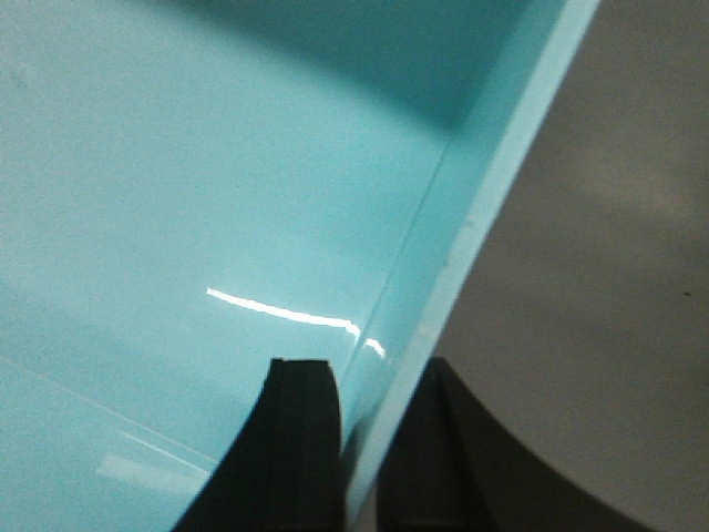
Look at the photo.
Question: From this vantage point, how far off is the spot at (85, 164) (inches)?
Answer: 7.6 in.

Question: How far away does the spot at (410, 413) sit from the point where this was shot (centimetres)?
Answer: 8.8 cm.

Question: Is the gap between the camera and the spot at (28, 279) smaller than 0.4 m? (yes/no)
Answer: Yes.

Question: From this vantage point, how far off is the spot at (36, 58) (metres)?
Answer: 0.192 m.

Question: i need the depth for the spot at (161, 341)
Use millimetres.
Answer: 198 mm.

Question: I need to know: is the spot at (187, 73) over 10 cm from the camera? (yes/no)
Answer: Yes.

